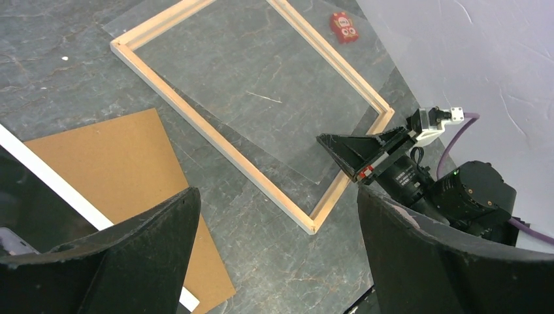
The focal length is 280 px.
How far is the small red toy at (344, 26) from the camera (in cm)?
68.0
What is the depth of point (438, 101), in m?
0.682
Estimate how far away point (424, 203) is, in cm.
35.1
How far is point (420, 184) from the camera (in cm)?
36.6
